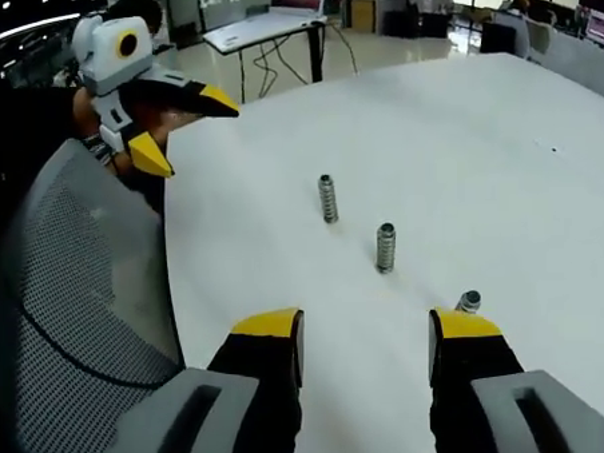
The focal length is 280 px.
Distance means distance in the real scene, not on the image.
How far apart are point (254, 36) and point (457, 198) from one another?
0.538m

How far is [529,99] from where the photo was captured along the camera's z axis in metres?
0.463

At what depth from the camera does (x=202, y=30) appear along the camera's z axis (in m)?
4.645

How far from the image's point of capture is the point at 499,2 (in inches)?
118.08

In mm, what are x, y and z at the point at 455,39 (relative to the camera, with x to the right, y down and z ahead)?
(2590, -3283, 3640)

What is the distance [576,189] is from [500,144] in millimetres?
150

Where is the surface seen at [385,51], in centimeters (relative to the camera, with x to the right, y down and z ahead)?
(111.6, -249.2, 335.2)

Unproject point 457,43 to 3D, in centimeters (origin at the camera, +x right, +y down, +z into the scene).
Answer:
(256.1, -311.2, 354.3)

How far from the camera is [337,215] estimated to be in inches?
12.45

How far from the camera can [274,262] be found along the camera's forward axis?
291 millimetres

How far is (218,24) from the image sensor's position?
4633mm

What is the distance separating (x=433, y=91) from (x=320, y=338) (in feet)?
1.836

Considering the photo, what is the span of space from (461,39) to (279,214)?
533.4 cm

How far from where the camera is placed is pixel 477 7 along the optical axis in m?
3.370

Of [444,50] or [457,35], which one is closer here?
[444,50]

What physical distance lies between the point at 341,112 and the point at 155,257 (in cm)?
40.0

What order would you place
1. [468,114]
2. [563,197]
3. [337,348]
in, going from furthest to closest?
1. [468,114]
2. [563,197]
3. [337,348]

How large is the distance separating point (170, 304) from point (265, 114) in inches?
15.97

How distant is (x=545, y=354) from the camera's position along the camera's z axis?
0.158 metres

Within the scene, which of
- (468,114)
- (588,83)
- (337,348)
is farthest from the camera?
(588,83)

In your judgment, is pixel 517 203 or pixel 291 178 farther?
pixel 291 178

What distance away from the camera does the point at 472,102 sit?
18.44 inches

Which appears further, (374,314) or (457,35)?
(457,35)
